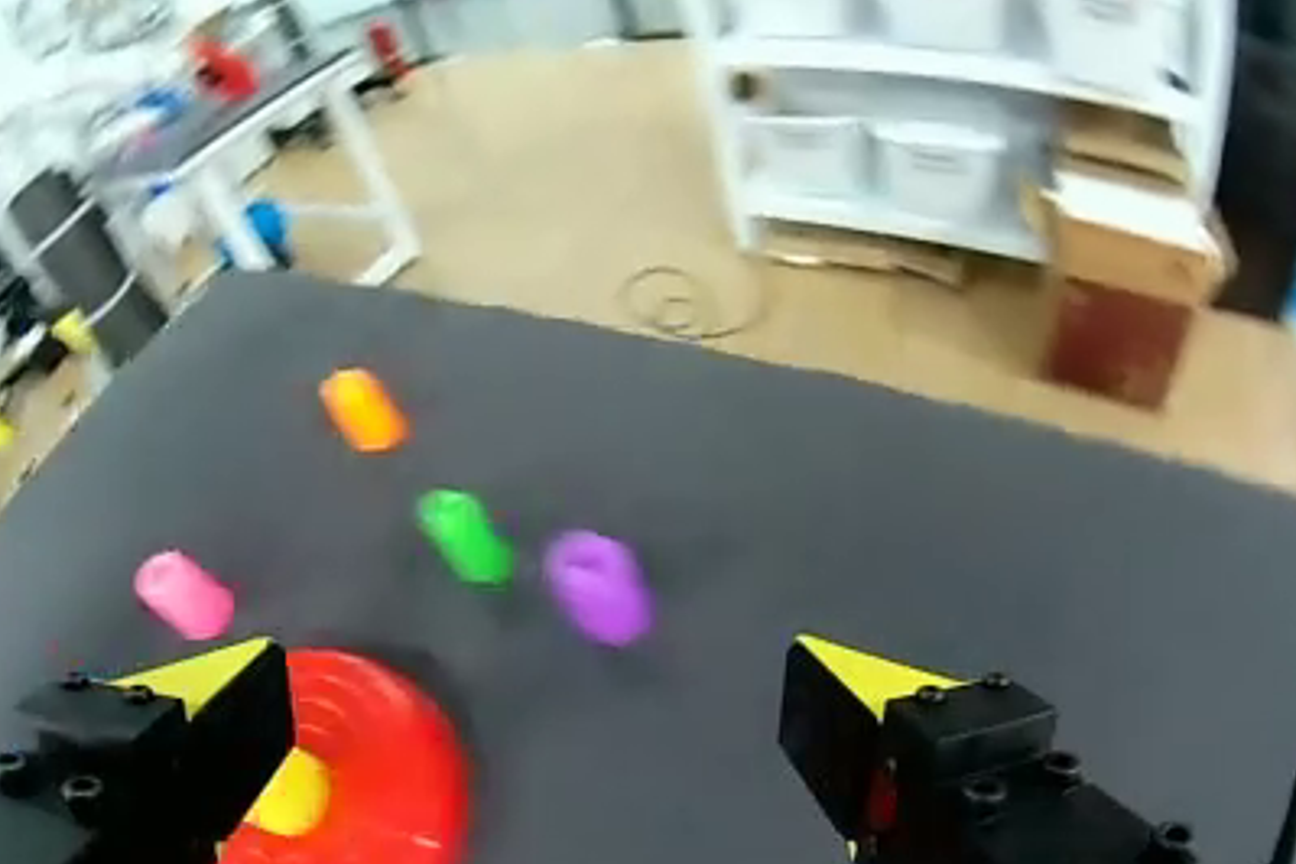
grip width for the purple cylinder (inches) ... 1.7
